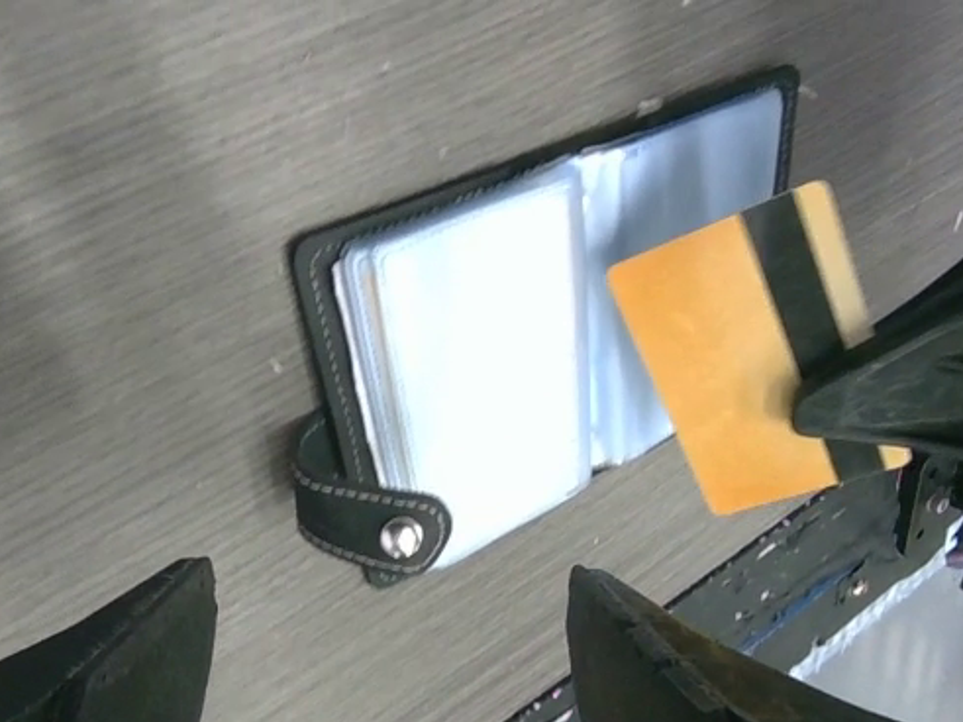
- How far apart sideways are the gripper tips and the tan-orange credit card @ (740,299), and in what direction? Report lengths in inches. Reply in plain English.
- With respect to the gripper tips, the lateral displacement of the tan-orange credit card @ (740,299) is 3.4 inches to the right.
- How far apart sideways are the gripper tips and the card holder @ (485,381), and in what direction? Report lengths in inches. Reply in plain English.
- With respect to the gripper tips, the lateral displacement of the card holder @ (485,381) is 1.0 inches to the right.
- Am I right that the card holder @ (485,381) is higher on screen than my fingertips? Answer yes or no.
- Yes.
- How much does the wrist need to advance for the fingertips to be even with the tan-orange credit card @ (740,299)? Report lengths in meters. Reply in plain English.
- In the gripper's forward direction, the gap from the tips to the tan-orange credit card @ (740,299) measures 0.083 meters.
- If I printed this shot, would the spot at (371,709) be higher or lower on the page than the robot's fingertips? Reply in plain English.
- The spot at (371,709) is lower in the shot.
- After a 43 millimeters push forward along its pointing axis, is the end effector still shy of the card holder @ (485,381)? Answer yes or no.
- yes
